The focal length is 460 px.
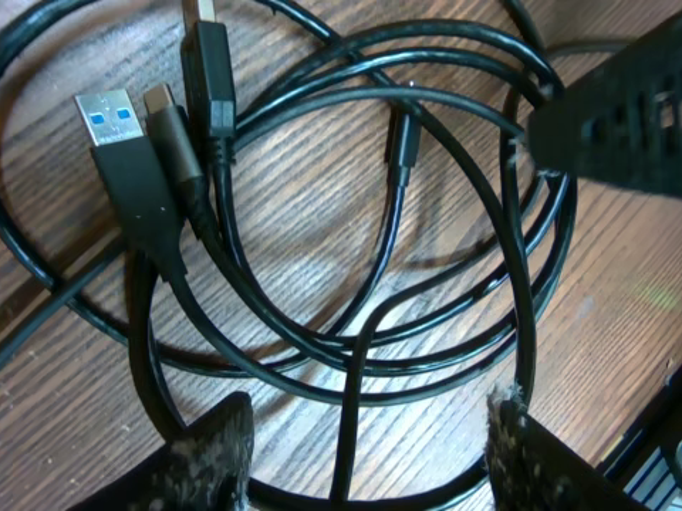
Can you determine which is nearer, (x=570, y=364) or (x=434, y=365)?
(x=434, y=365)

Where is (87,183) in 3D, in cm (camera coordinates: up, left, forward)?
(2.0, 7.1, 13.4)

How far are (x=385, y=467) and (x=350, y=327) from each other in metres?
0.07

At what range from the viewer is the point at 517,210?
6.95 inches

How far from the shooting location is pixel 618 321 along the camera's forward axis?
24.6 cm

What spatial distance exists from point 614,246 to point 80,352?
0.781 ft

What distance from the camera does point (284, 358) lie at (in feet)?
0.56

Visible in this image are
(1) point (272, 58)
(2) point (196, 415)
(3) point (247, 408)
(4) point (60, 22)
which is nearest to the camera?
(3) point (247, 408)

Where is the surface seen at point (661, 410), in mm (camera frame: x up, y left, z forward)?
(-100, -205, 277)

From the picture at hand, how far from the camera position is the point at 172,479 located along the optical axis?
0.06 meters

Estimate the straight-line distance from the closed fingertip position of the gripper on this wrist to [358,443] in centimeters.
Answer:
11.1

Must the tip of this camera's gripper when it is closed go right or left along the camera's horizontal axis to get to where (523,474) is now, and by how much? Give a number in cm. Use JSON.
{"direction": "right", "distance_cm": 2.3}

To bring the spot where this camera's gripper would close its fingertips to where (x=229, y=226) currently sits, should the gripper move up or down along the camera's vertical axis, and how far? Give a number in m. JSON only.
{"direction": "up", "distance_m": 0.043}

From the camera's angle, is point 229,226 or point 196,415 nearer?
point 229,226

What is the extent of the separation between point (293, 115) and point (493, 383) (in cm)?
15.7

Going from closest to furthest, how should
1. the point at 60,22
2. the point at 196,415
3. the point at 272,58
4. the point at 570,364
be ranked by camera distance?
the point at 60,22 → the point at 272,58 → the point at 196,415 → the point at 570,364

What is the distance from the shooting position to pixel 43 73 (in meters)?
0.12

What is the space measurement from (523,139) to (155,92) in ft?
0.42

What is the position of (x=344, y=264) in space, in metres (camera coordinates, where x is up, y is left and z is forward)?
(-0.003, -0.002, 0.171)

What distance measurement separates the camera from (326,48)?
14.4 centimetres

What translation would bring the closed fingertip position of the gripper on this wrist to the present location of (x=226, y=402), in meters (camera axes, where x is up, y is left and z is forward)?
(0.006, 0.028, -0.007)

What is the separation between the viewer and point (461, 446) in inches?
8.70

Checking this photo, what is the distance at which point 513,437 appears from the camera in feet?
0.25

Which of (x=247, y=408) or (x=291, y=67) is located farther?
(x=291, y=67)

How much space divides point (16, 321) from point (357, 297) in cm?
10.4

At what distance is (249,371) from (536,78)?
154 millimetres

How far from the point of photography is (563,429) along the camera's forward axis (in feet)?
0.82
